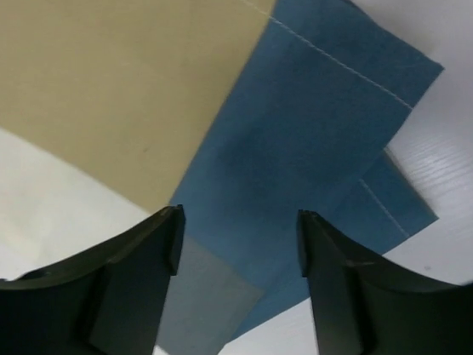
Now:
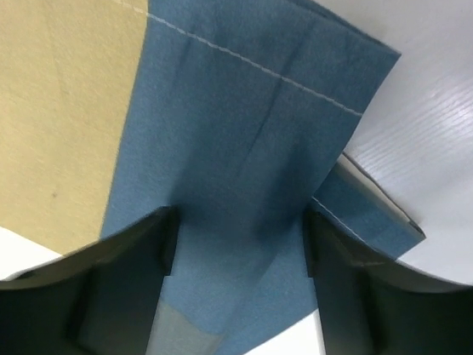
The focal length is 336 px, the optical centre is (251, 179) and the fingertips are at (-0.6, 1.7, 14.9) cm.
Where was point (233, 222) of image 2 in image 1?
[298, 187]
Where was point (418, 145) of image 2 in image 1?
[439, 149]
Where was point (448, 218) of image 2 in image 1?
[455, 207]
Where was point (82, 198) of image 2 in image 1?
[169, 155]
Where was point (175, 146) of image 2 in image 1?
[262, 119]
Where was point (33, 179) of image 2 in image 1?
[130, 134]
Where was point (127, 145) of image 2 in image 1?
[223, 113]
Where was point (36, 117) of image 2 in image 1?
[153, 82]
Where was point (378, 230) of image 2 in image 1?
[404, 209]
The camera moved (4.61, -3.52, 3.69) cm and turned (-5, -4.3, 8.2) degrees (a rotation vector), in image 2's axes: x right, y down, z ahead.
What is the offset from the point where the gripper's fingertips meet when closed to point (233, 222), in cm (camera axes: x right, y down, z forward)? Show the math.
Same point in image 1: (298, 187)
Lens distortion: small
Corrected for the turn = (298, 187) rotated by (5, 4.3, -8.2) degrees = (323, 149)
Disparity in x = 323 − 233 = 90 px
Pixels from centre = 323 − 251 = 72 px
Depth = (focal length × move right − pixels from centre × move ahead) / disparity = (336 × 4.61 − 72 × 3.69) / 90 = (1548.96 − 265.68) / 90 = 1283.28 / 90 = 14.3 cm
Right of the camera = (x − centre x) × depth / focal length = (233 − 251) × 14.3 / 336 = -0.8 cm
Down from the camera = (y − centre y) × depth / focal length = (222 − 179) × 14.3 / 336 = 1.8 cm
From the fingertips = (right, down, depth) − fingertips = (-0.8, 1.8, 14.3) − (-0.6, 1.7, 14.9) = (-0.2, 0.1, -0.6) cm
Between the fingers? yes
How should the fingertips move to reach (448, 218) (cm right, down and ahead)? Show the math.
Same point in image 1: (455, 207)
Lens distortion: small
Corrected for the turn = (455, 207) rotated by (5, 4.3, -8.2) degrees = (491, 146)
Disparity in y = 146 − 218 = -72 px
Pixels from centre = 146 − 179 = -33 px
Depth = (focal length × move down − pixels from centre × move ahead) / disparity = (336 × (-3.52) − (-33) × 3.69) / (-72) = (-1182.72 − (-121.77)) / (-72) = -1060.95 / (-72) = 14.7 cm
Right of the camera = (x − centre x) × depth / focal length = (448 − 251) × 14.7 / 336 = 8.6 cm
Down from the camera = (y − centre y) × depth / focal length = (218 − 179) × 14.7 / 336 = 1.7 cm
From the fingertips = (right, down, depth) − fingertips = (8.6, 1.7, 14.7) − (-0.6, 1.7, 14.9) = (9.2, 0.0, -0.2) cm
Between the fingers? no
